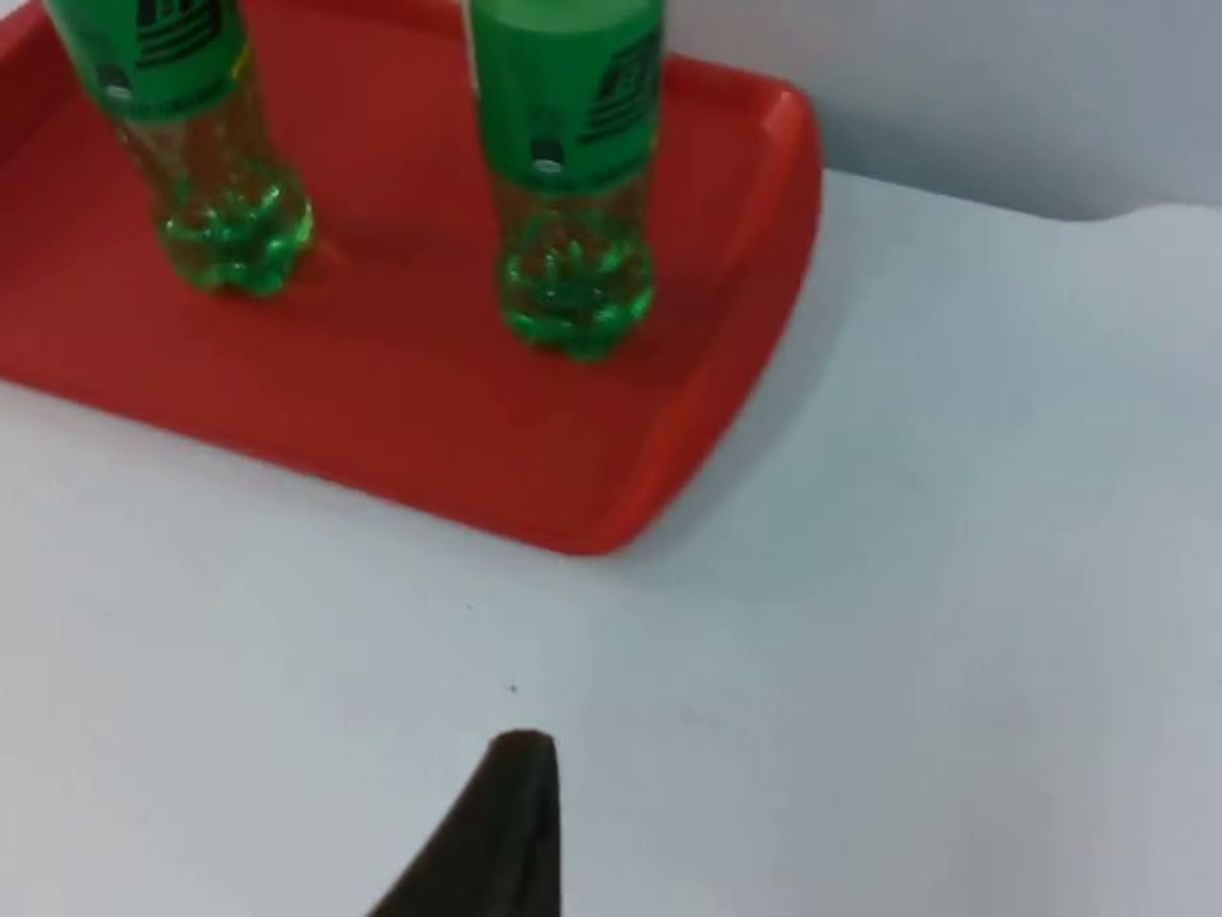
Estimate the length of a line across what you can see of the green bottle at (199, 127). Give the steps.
True size ≈ 4.9 cm
Edges: (134, 159), (258, 99)
Apparent size = √((258 - 134)² + (159 - 99)²) = 138 px
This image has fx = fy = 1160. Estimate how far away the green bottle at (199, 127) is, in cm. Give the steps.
Distance from the camera = focal length × true size / apparent size = 1160 × 4.9 / 138 = 41.2 cm
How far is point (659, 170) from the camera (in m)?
0.52
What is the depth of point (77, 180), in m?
0.52
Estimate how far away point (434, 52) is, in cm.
56.2
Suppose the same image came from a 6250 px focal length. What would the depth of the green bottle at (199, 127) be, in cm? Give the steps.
Distance from the camera = focal length × true size / apparent size = 6250 × 4.9 / 138 = 221.9 cm
